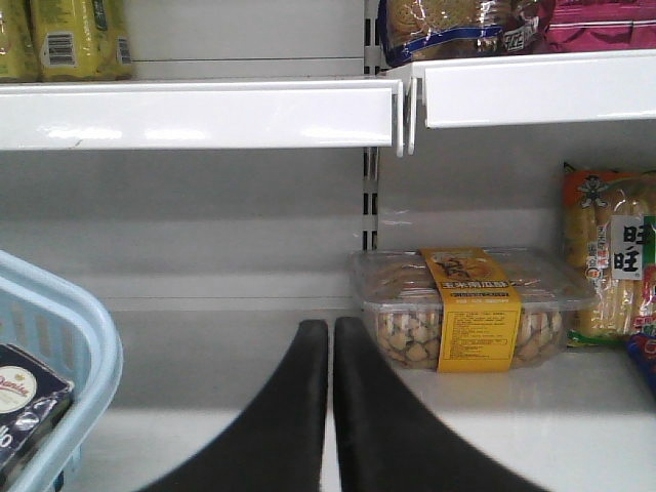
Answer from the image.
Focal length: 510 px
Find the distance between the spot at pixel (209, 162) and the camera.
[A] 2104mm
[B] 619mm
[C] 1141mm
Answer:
[B] 619mm
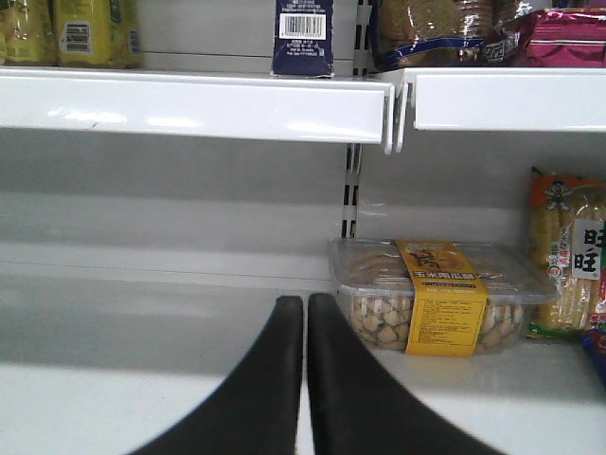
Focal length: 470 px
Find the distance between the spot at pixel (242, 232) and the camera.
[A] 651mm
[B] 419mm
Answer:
[A] 651mm
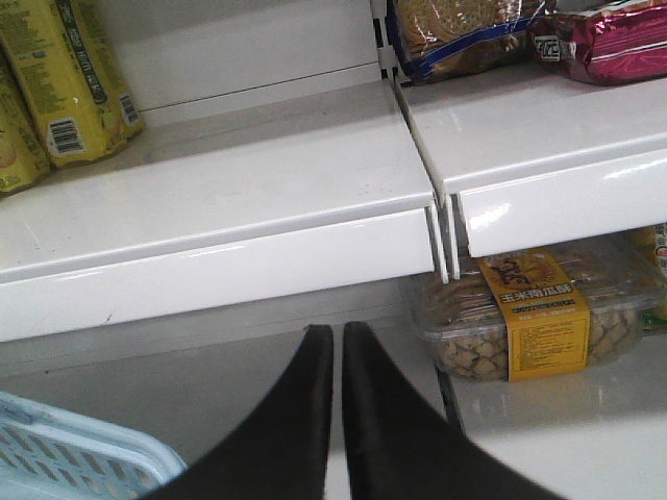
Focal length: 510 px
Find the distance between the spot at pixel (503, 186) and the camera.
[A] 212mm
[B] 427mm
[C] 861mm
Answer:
[A] 212mm
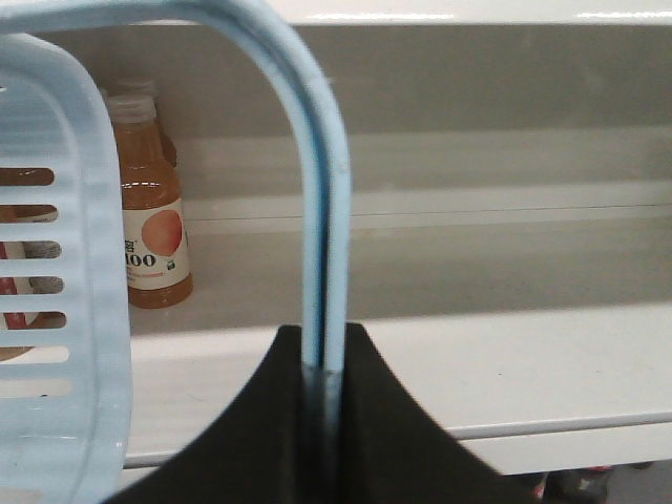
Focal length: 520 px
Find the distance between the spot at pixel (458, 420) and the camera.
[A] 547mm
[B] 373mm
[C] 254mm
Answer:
[B] 373mm
